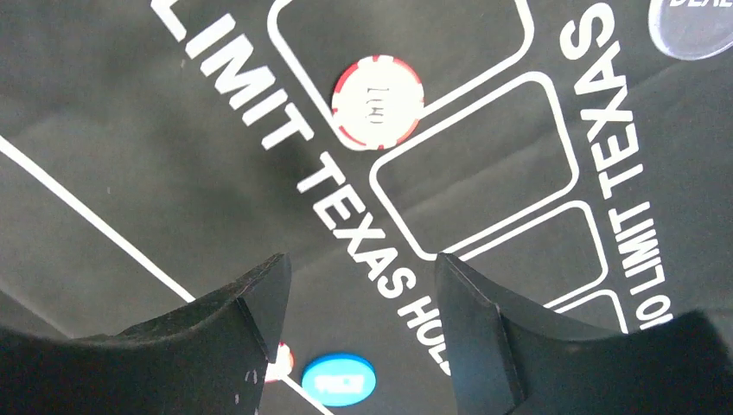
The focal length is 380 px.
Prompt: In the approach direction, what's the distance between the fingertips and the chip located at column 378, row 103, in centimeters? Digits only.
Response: 6.0

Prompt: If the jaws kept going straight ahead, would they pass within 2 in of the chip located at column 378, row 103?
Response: yes

